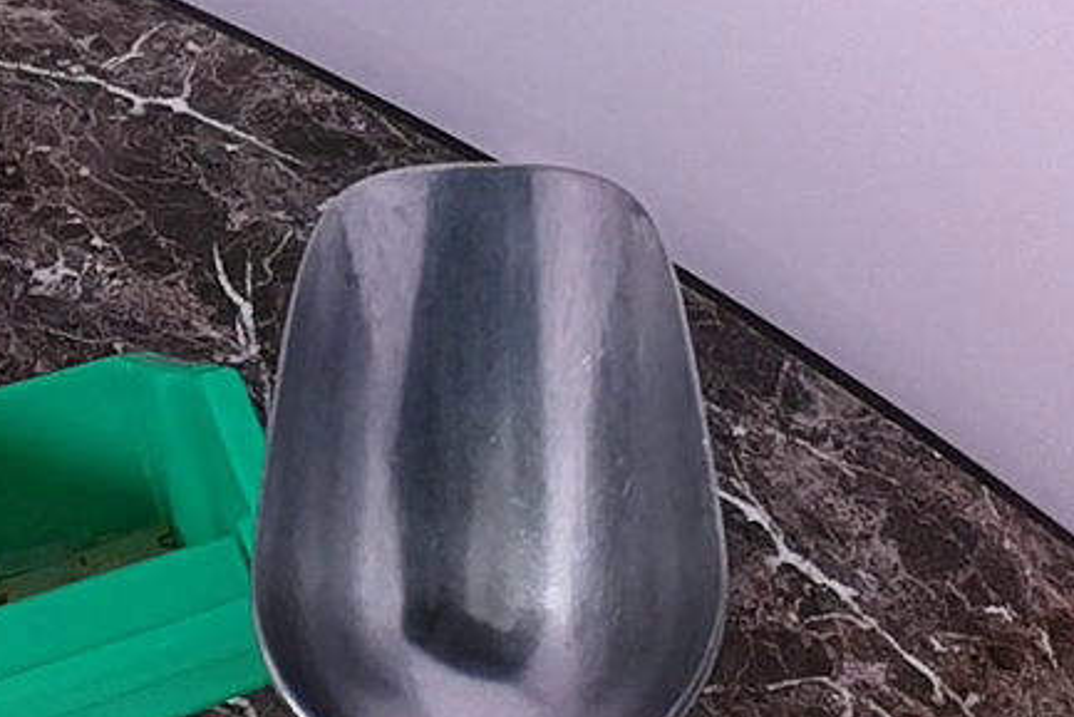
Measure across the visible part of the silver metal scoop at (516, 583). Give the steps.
Real span ≈ 5.7 cm
Edges: (256, 583), (725, 583)
Apparent span = 725 − 256 = 469 px
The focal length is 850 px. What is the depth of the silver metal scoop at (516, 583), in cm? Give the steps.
Depth = focal length × real span / apparent span = 850 × 5.7 / 469 = 10.3 cm
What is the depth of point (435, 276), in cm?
12.7
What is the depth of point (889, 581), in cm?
46.1
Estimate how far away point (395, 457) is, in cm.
11.3
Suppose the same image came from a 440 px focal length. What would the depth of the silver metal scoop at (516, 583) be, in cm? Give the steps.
Depth = focal length × real span / apparent span = 440 × 5.7 / 469 = 5.3 cm
